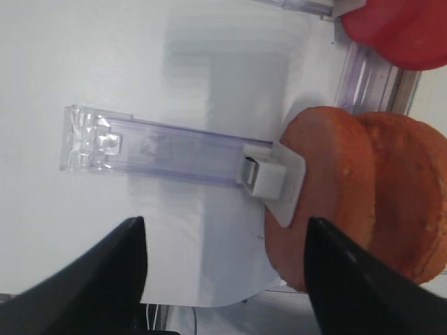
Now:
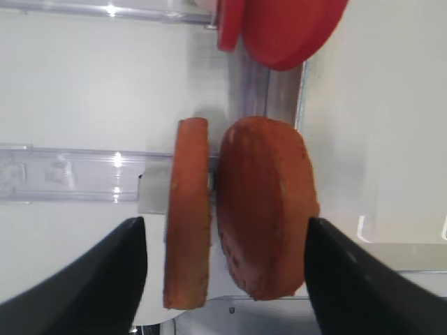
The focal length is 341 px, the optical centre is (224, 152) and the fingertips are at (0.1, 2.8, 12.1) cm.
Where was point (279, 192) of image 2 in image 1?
[438, 188]
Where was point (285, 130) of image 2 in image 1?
[429, 129]
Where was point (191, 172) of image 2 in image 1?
[361, 160]
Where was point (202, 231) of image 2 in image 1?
[369, 219]
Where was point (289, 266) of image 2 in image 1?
[434, 259]
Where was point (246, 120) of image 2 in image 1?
[378, 115]
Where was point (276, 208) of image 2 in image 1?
[427, 203]
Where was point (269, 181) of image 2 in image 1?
[421, 176]
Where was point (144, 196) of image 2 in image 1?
[261, 181]
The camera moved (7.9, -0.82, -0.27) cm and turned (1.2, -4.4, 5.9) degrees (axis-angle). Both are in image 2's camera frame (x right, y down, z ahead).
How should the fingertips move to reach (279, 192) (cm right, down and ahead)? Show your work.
In image 1: (438, 188)
Lens distortion: small
With the camera's turn undone = (438, 188) rotated by (-1.2, 4.4, -5.9) degrees = (480, 173)
Disparity in x = 480 - 279 = 201 px
Pixels from centre = 480 - 224 = 256 px
Depth = (focal length * move right - pixels from centre * move ahead) / disparity = (341 * 7.9 - 256 * (-0.27)) / 201 = (2693.9 - (-69.12)) / 201 = 2763.02 / 201 = 13.7 cm
Right of the camera = (x - centre x) * depth / focal length = (279 - 224) * 13.7 / 341 = 2.2 cm
Down from the camera = (y - centre y) * depth / focal length = (192 - 152) * 13.7 / 341 = 1.6 cm
Offset = (right, down, depth) - fingertips = (2.2, 1.6, 13.7) - (0.1, 2.8, 12.1) = (2.1, -1.2, 1.6) cm
Between the fingers? no
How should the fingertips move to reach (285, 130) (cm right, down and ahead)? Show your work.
In image 1: (429, 129)
Lens distortion: small
With the camera's turn undone = (429, 129) rotated by (-1.2, 4.4, -5.9) degrees = (463, 112)
Disparity in x = 463 - 285 = 178 px
Pixels from centre = 463 - 224 = 239 px
Depth = (focal length * move right - pixels from centre * move ahead) / disparity = (341 * 7.9 - 239 * (-0.27)) / 178 = (2693.9 - (-64.53)) / 178 = 2758.43 / 178 = 15.5 cm
Right of the camera = (x - centre x) * depth / focal length = (285 - 224) * 15.5 / 341 = 2.8 cm
Down from the camera = (y - centre y) * depth / focal length = (130 - 152) * 15.5 / 341 = -1.0 cm
Offset = (right, down, depth) - fingertips = (2.8, -1.0, 15.5) - (0.1, 2.8, 12.1) = (2.7, -3.8, 3.4) cm
Between the fingers? no
